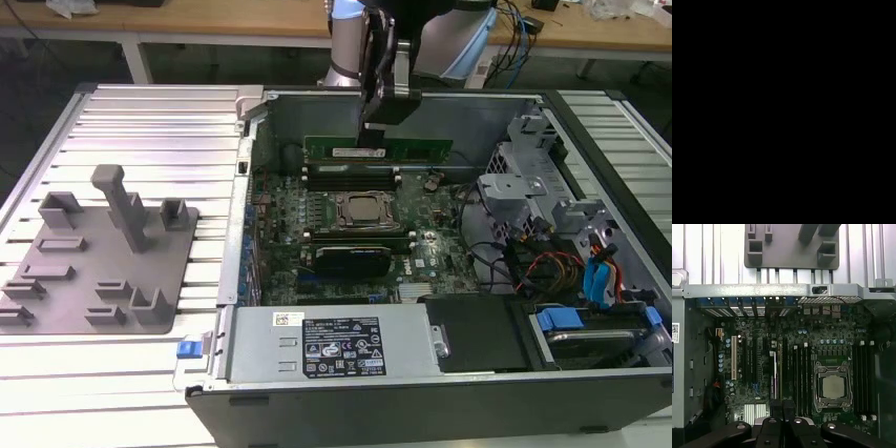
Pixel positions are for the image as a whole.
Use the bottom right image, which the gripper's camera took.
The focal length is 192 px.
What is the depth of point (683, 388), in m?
0.24
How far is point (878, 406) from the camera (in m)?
0.39
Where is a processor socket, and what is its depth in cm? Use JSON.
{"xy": [831, 386], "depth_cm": 38.1}
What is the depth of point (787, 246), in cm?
41.4
